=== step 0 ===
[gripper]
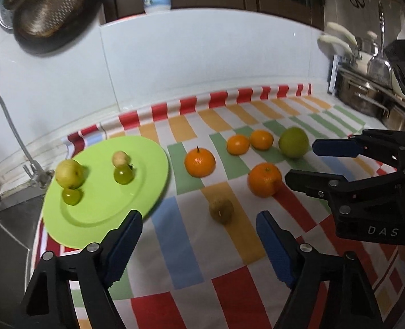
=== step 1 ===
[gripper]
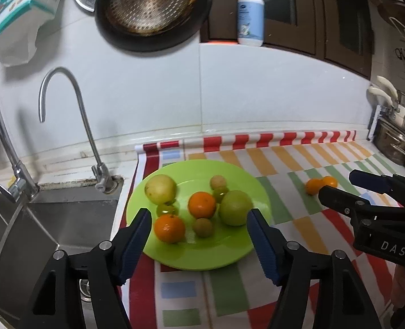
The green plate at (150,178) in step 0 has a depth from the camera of 0.225 metres.
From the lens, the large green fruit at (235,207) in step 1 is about 0.218 metres away.
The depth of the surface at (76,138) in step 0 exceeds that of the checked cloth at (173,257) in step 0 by 0.168 metres.
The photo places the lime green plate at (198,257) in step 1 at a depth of 0.190 metres.
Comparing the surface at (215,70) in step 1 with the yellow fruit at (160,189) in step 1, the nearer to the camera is the yellow fruit at (160,189) in step 1.
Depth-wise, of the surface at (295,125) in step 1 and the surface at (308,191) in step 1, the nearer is the surface at (308,191) in step 1.
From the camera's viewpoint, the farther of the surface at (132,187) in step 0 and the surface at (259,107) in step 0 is the surface at (259,107) in step 0.
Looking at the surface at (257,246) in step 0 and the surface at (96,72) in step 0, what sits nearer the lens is the surface at (257,246) in step 0.
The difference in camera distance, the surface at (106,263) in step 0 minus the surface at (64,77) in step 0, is -0.188 metres.
